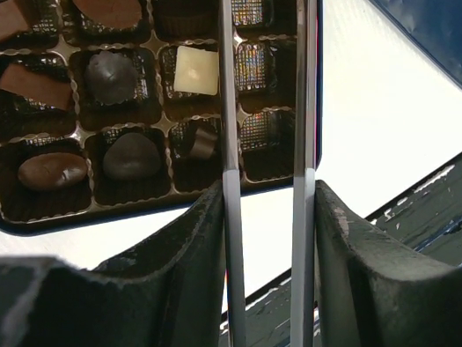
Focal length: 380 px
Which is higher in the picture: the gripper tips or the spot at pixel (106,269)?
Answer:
the gripper tips
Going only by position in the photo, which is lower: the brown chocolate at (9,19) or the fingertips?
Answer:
the fingertips
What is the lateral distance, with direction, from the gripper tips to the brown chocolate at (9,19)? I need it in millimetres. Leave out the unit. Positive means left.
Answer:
+126
